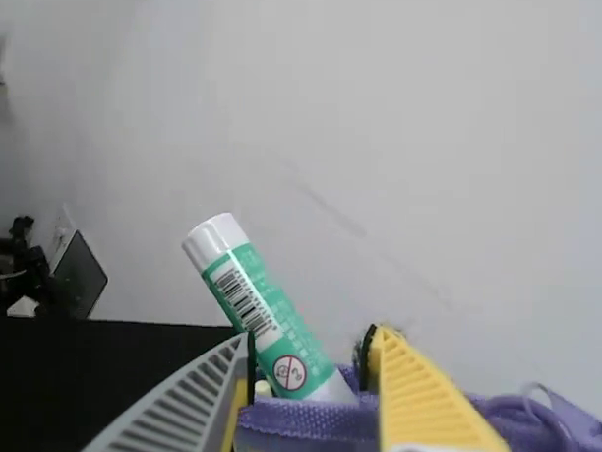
the surface at (186, 105) observed depth = 1.026 m.
the surface at (460, 266) camera depth = 0.643 m.
the surface at (48, 80) depth = 1.242 m.
estimated 3D distance, the surface at (48, 80) to the surface at (87, 235) = 0.462 m.
